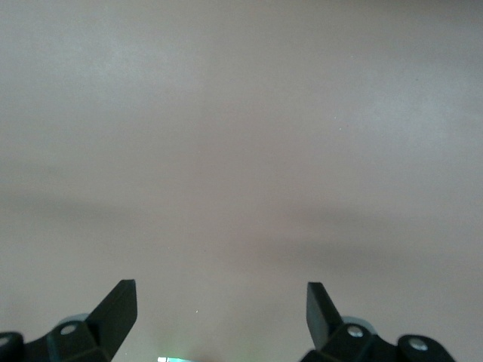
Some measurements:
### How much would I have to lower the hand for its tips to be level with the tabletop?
About 40.6 centimeters

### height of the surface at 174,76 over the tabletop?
About 0.0 centimeters

